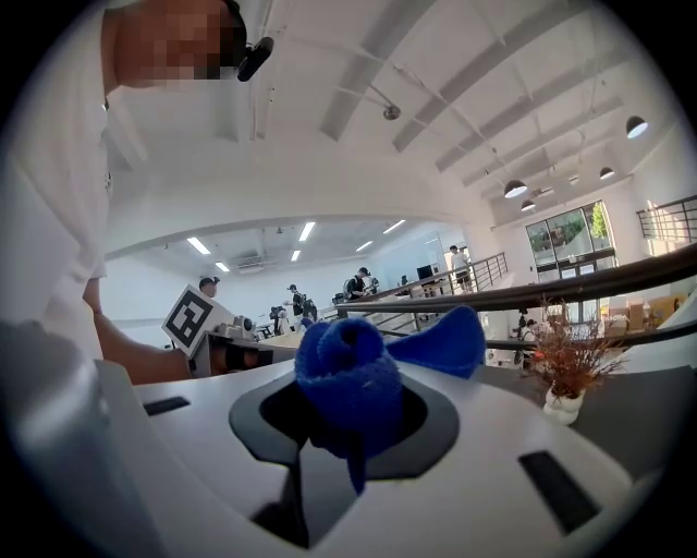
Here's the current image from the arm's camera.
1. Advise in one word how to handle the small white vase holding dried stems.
Gently
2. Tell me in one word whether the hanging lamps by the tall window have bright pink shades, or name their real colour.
Black
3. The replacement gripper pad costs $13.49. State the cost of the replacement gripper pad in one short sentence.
The replacement gripper pad costs $13.49.
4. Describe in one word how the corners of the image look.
Dark
5. the depth at the blue cloth seen at <354, 375>?
0.07m
